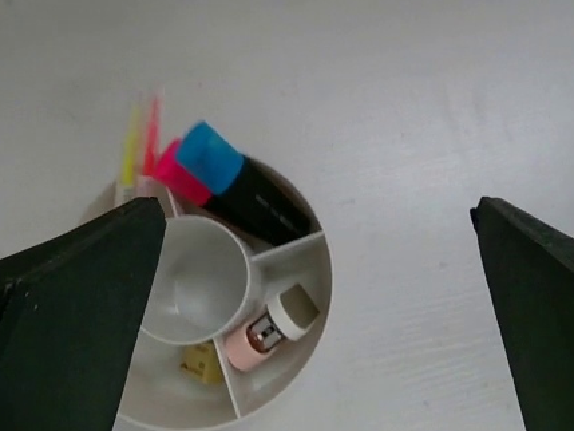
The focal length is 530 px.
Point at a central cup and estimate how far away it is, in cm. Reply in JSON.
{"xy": [206, 289], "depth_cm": 27.9}
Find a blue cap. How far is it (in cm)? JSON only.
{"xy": [206, 155], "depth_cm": 27.2}
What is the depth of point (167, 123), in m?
0.399
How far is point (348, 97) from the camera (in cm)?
41.3
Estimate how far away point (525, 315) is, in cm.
11.3
